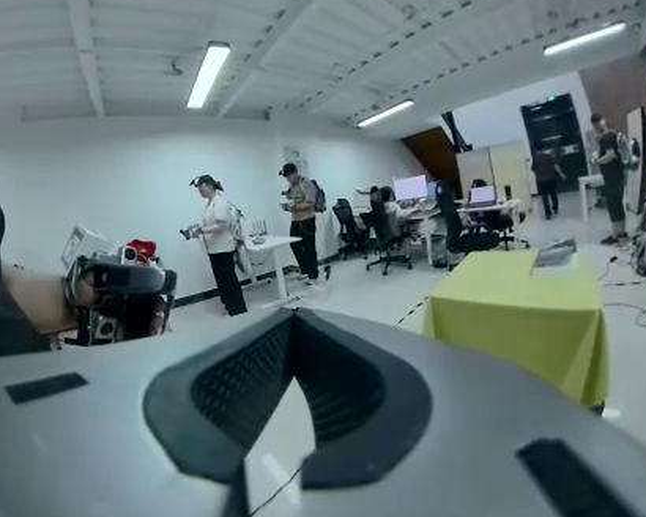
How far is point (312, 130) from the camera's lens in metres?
4.093

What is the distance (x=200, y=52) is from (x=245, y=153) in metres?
1.795

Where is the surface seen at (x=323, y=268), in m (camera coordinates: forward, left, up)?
(4.200, -0.016, -0.180)

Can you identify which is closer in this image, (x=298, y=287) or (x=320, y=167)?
(x=298, y=287)

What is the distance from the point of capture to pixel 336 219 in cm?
465.9

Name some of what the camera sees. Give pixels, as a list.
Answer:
- table [528, 322]

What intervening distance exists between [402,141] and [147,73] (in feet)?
20.510

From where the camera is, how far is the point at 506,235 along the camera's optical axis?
3251 mm

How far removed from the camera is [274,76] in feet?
8.375

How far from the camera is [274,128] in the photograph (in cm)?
359.3

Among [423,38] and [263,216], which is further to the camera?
[263,216]

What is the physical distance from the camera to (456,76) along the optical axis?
3.060 metres

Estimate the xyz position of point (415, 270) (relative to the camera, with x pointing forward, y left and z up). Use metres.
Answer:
(3.402, -1.309, -0.199)

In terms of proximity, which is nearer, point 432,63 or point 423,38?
point 423,38

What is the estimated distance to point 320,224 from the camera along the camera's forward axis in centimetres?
441.3

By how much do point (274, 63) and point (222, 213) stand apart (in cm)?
200.9

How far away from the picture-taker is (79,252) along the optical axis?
0.205 m

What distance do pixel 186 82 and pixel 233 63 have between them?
714 millimetres
